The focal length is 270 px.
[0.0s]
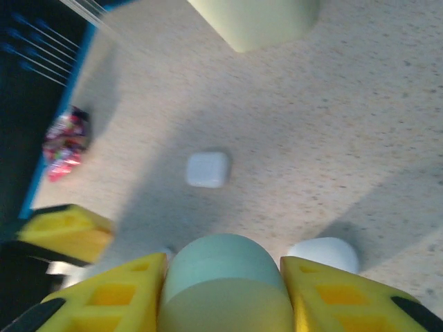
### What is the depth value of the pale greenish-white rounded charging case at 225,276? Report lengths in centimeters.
7 centimetres

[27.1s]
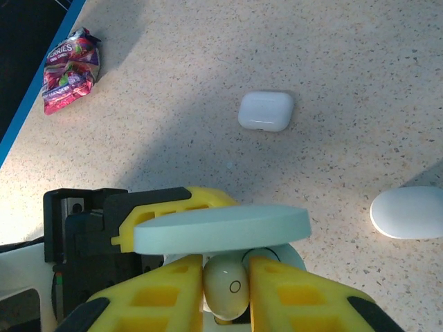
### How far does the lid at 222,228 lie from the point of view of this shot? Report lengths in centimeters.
7 centimetres

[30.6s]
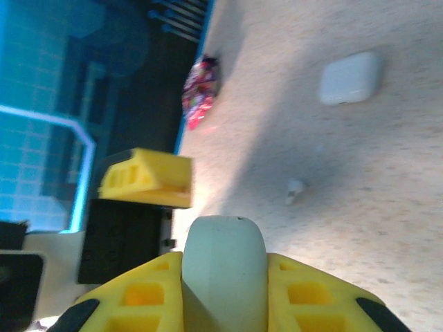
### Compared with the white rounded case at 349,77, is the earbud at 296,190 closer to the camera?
no

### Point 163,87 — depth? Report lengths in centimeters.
72 centimetres

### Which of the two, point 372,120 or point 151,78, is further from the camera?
point 151,78

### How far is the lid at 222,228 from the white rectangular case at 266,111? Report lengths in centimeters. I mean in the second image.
24 centimetres

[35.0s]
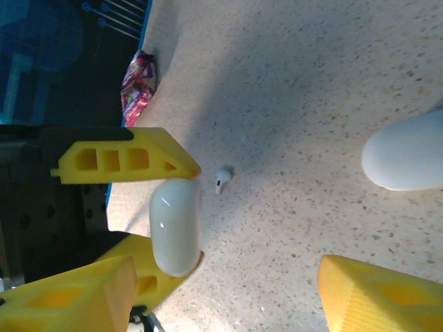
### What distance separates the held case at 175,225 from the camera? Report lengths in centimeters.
11 centimetres

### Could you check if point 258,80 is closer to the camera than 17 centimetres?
no

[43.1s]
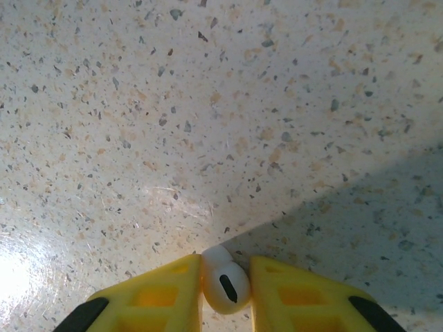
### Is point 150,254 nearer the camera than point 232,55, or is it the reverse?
point 232,55

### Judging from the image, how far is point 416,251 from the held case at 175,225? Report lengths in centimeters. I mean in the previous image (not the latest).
15 centimetres

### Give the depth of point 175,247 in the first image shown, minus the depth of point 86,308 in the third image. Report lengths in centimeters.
29 centimetres

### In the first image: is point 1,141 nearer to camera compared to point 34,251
no

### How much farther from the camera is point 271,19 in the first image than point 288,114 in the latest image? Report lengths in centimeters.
22 centimetres

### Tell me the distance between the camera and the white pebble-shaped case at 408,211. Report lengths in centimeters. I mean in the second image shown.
21 centimetres

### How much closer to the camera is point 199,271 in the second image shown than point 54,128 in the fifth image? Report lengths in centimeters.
4 centimetres

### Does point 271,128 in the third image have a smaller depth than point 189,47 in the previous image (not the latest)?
yes

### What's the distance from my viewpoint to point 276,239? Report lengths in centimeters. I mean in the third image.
32 centimetres

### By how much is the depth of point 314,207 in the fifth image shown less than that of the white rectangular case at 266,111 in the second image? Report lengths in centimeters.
21 centimetres

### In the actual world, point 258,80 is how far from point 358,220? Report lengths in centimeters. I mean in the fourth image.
18 centimetres

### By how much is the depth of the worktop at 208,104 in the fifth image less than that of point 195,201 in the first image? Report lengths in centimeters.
26 centimetres

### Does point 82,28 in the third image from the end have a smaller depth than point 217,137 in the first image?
no

